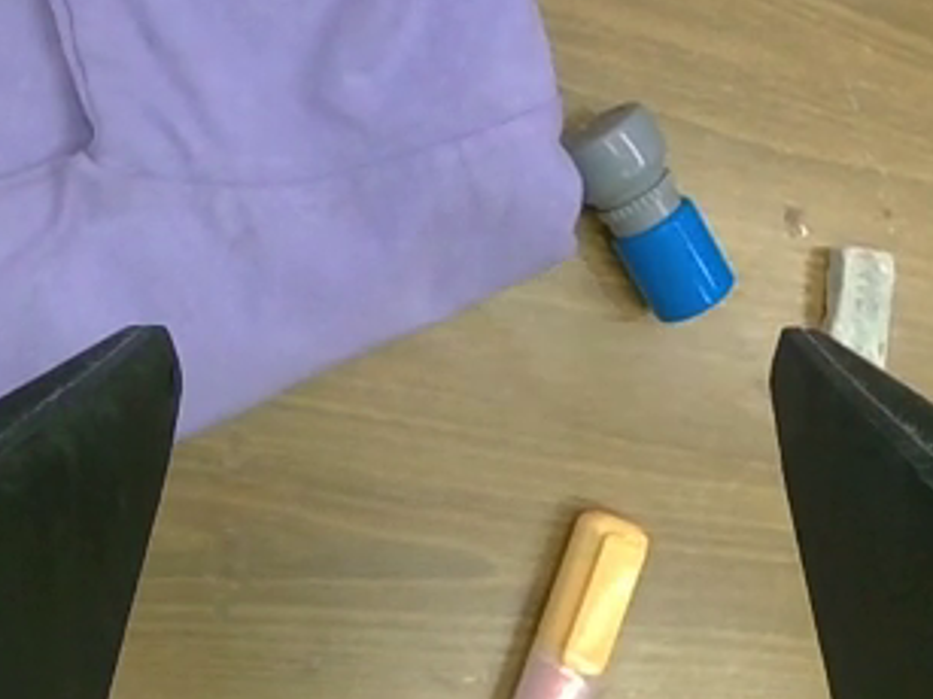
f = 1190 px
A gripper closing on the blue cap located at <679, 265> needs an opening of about 26 mm.
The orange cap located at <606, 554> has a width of 21 mm.
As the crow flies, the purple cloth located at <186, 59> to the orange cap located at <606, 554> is 184 mm.
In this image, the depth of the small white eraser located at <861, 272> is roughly 398 mm.
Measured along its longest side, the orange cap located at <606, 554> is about 45 mm.
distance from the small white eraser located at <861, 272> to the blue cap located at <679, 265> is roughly 79 mm
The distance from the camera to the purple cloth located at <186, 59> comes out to 302 mm.
